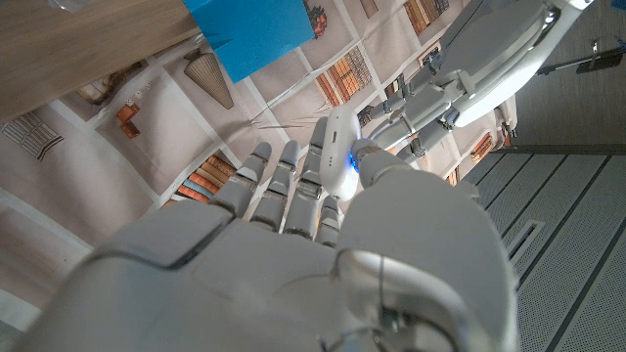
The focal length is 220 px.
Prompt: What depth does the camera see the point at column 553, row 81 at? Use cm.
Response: Roughly 139.5cm.

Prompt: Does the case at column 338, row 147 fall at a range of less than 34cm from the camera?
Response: yes

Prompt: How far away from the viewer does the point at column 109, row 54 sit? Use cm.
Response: Looks like 38.8cm.

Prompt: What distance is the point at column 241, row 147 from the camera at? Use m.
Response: The point at column 241, row 147 sits about 0.575m away.

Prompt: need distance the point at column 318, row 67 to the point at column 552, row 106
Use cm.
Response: Roughly 182.4cm.

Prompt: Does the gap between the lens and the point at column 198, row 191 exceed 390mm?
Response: yes

